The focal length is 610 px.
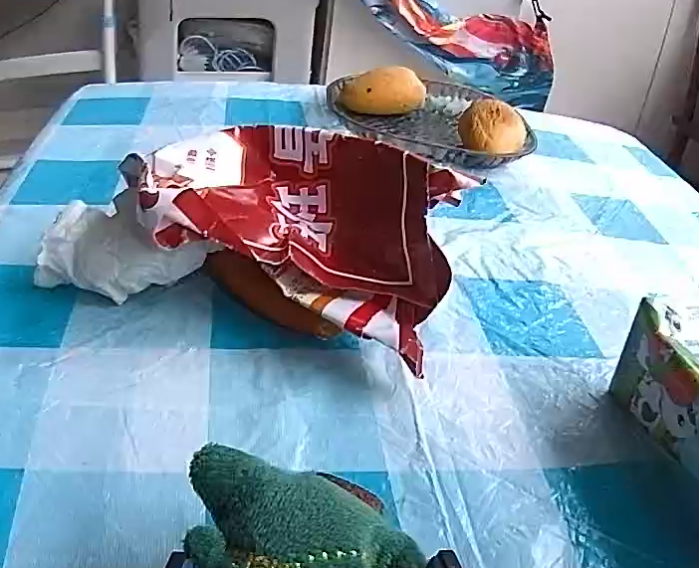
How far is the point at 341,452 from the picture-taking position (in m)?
0.18

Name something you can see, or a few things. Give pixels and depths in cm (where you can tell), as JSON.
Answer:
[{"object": "glass dish", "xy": [412, 141]}, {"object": "crumpled red-and-white snack wrapper", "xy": [313, 226], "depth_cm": 23.3}, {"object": "tabletop", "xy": [74, 405], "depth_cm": 17.9}]

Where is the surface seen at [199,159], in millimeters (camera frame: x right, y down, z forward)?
(-56, -50, 230)

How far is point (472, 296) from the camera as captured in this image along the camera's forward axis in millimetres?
265

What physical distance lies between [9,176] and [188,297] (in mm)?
164

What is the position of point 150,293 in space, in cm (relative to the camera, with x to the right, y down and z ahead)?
(-7.8, 0.2, 23.4)

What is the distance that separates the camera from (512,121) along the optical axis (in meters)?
0.40

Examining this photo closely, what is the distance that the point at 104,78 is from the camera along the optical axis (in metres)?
1.17

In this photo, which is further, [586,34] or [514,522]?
[586,34]

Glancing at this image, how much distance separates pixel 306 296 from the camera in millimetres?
211

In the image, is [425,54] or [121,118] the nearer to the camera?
[121,118]

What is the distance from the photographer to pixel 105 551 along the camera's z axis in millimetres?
139

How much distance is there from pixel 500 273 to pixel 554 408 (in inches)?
3.49

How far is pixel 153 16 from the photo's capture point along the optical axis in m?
1.10

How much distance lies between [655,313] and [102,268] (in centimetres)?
20.0

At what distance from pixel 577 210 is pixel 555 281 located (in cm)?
9.9

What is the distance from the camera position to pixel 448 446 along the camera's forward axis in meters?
0.19

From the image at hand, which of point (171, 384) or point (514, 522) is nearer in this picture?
point (514, 522)
